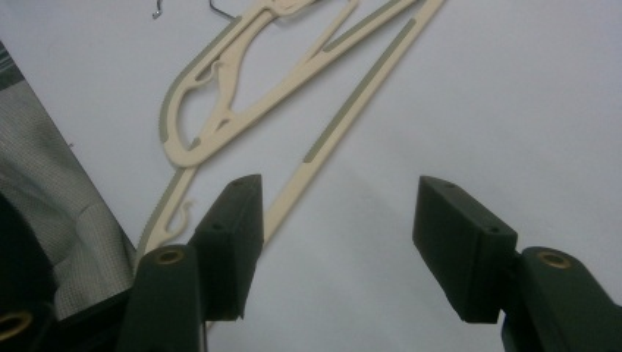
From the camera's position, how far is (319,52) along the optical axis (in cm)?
25.3

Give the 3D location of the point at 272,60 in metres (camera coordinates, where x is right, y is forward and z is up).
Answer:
(-0.030, 0.249, 0.090)

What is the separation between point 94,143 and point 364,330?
223 mm

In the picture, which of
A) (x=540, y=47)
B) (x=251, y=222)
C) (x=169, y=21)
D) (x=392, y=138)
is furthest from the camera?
(x=169, y=21)

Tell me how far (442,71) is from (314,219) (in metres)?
0.149

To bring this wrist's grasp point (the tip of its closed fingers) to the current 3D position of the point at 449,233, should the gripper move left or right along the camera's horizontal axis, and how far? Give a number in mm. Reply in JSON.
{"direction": "right", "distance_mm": 26}

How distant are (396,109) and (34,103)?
0.307m

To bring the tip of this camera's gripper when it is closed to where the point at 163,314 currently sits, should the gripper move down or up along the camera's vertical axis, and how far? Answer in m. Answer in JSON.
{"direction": "down", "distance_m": 0.016}

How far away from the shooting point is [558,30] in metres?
0.251

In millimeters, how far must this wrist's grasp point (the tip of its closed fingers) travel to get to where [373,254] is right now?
95

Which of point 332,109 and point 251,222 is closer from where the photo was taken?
point 251,222

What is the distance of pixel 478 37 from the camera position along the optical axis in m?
0.251

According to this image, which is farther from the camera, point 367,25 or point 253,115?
point 367,25

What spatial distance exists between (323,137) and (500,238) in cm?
15.9

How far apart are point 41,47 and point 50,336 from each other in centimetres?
30.8

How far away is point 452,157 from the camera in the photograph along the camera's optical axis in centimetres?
21.4

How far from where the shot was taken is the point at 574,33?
0.817ft

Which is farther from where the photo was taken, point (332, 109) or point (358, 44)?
point (358, 44)

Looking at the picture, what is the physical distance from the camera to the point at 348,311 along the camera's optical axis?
0.181m

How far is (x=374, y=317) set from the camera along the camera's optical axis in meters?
0.180

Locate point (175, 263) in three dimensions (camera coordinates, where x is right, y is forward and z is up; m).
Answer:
(-0.028, 0.065, -0.018)

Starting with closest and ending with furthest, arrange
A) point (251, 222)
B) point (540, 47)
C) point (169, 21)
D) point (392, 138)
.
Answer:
point (251, 222) < point (392, 138) < point (540, 47) < point (169, 21)

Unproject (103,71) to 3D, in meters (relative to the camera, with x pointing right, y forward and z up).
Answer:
(-0.165, 0.253, 0.084)

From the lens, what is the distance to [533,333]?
61 millimetres

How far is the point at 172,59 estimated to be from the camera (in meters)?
0.254

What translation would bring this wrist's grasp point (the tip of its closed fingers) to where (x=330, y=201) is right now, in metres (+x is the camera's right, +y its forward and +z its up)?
(0.004, 0.094, -0.010)

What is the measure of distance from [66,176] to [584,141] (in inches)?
15.27
